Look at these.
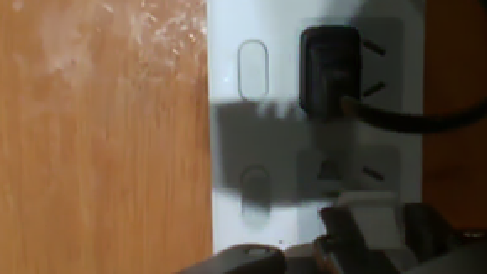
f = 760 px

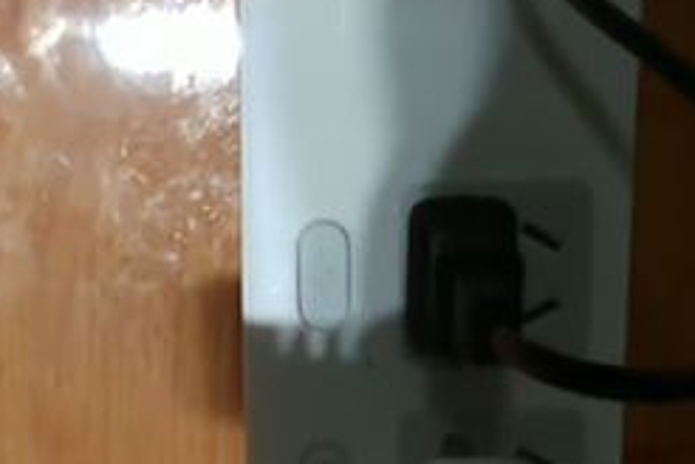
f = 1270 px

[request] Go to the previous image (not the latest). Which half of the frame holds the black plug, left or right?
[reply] right
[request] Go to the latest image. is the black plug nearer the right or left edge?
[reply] right
